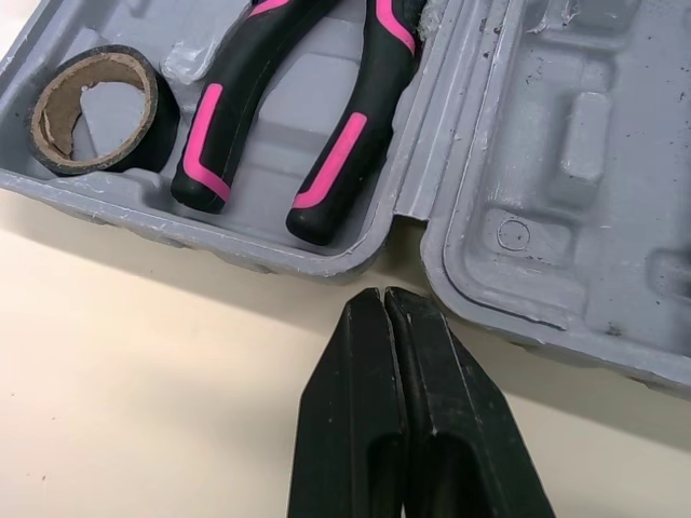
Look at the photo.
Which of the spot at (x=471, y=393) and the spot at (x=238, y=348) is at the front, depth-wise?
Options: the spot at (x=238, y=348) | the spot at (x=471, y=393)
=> the spot at (x=471, y=393)
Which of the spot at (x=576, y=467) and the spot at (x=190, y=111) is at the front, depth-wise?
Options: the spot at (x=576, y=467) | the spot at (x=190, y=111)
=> the spot at (x=576, y=467)
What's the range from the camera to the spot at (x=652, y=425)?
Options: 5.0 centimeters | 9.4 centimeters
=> 9.4 centimeters
